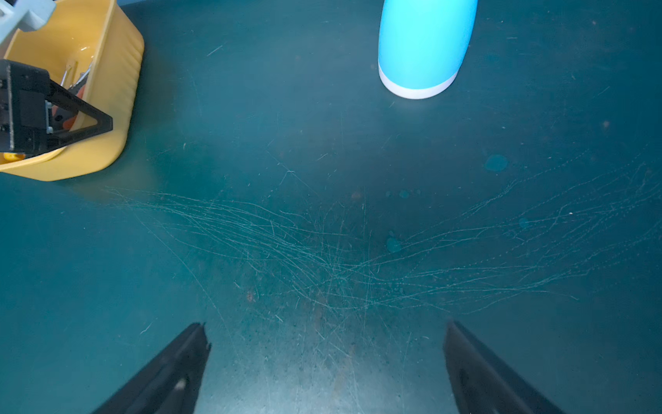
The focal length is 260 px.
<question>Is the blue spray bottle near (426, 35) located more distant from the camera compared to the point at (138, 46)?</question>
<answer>no</answer>
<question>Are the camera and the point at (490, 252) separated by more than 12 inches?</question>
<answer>no</answer>
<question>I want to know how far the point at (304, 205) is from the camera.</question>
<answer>10.5 inches</answer>
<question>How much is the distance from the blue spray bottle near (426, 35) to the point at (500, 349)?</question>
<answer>9.4 inches</answer>
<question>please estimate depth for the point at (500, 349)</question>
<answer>8.2 inches</answer>
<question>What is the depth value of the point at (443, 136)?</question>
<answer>10.5 inches</answer>
